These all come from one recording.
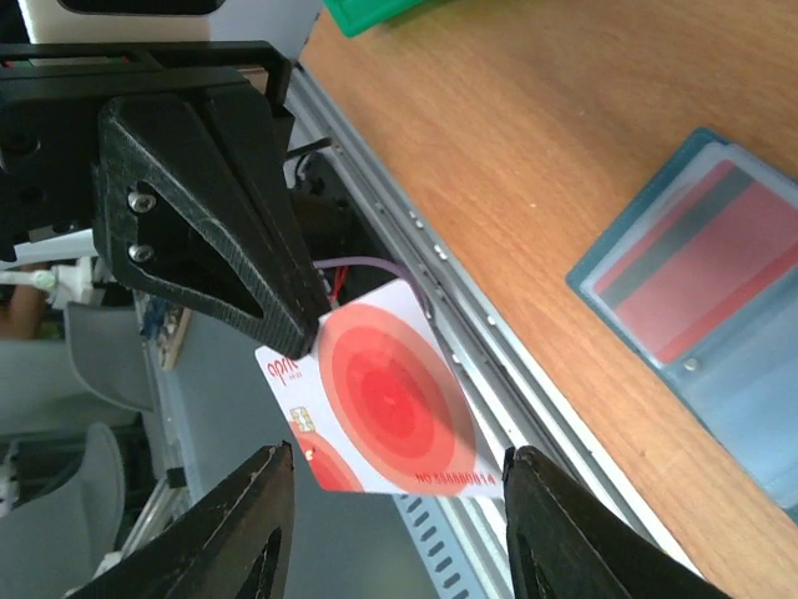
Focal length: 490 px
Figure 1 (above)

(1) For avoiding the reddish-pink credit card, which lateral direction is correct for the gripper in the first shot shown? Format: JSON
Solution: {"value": "left"}
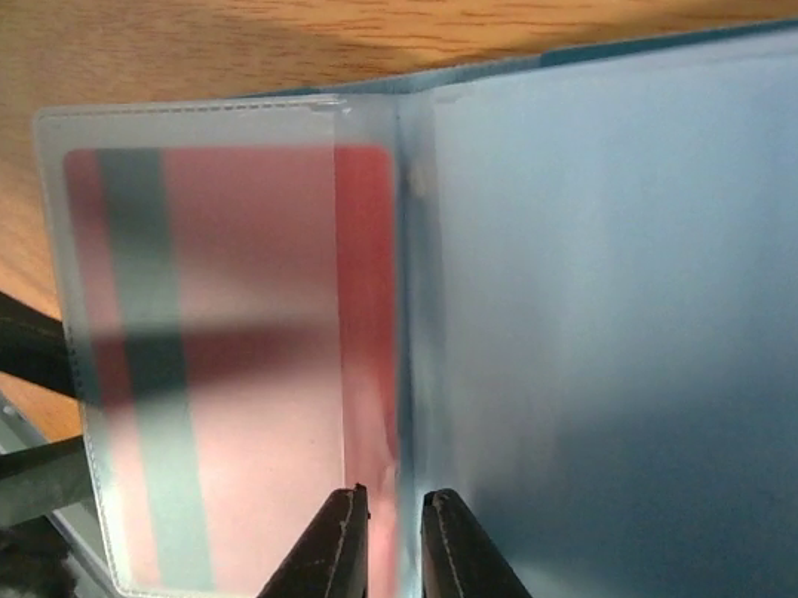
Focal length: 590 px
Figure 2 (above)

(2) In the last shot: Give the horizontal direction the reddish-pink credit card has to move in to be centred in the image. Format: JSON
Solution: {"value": "right"}
